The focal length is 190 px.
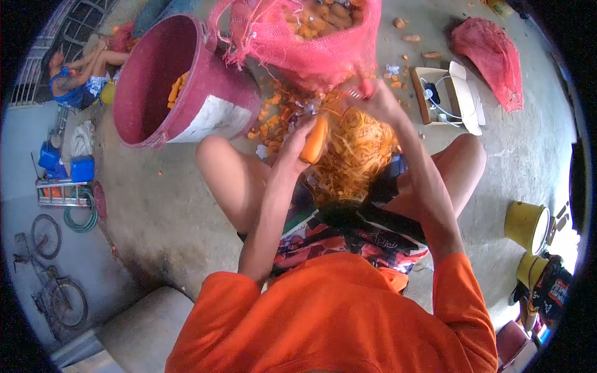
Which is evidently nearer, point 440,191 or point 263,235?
point 440,191

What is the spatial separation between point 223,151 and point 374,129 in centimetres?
52.9

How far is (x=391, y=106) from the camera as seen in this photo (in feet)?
1.060

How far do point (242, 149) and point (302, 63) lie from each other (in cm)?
54.9

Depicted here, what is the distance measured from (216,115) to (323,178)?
47.9 centimetres

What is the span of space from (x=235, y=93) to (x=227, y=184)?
0.337 m

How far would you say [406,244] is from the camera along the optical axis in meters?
0.365

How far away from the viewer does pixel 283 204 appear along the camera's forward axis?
40.2 cm

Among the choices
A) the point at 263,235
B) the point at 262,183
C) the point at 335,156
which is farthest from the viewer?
the point at 335,156

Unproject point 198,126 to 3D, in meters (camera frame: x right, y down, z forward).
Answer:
(-0.278, -0.181, 0.504)

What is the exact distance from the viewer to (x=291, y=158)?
0.395m

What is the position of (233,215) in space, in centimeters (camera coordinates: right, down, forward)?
(-13.6, 6.7, 43.4)

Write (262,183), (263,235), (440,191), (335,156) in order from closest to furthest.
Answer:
(440,191) → (263,235) → (262,183) → (335,156)

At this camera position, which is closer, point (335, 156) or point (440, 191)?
point (440, 191)

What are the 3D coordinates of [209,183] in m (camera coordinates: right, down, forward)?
(-0.196, -0.008, 0.428)

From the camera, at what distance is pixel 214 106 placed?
49.8 cm

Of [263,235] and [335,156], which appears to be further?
[335,156]

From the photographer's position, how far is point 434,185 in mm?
288

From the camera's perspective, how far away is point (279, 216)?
397 millimetres

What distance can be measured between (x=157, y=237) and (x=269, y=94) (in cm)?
121.7

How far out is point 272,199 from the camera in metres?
0.389

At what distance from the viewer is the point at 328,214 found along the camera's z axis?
50.8cm

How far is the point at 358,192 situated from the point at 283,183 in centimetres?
46.8
